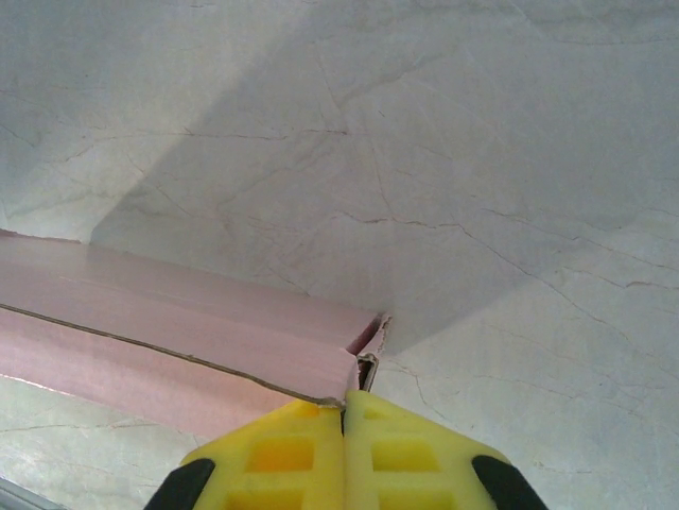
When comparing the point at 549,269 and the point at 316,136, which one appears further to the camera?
the point at 316,136

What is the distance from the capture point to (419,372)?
23.1 centimetres

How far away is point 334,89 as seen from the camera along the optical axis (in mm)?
242

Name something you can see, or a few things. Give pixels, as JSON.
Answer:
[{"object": "box", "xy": [160, 319]}]

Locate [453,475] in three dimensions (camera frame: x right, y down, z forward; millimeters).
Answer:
(17, 31, 59)

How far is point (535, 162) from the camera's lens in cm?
22.2

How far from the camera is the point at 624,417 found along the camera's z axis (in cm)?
21.3

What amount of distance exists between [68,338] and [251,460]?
76 millimetres

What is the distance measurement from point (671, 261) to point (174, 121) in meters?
0.289

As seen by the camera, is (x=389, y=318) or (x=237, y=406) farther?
(x=389, y=318)

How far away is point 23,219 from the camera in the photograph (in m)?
0.277

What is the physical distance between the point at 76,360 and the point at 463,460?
0.104 m

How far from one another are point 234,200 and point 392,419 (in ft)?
0.654

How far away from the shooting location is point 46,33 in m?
0.277

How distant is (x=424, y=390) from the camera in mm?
230

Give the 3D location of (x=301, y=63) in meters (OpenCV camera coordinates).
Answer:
(-0.019, -0.114, 0.246)

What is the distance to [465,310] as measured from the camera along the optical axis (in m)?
0.227
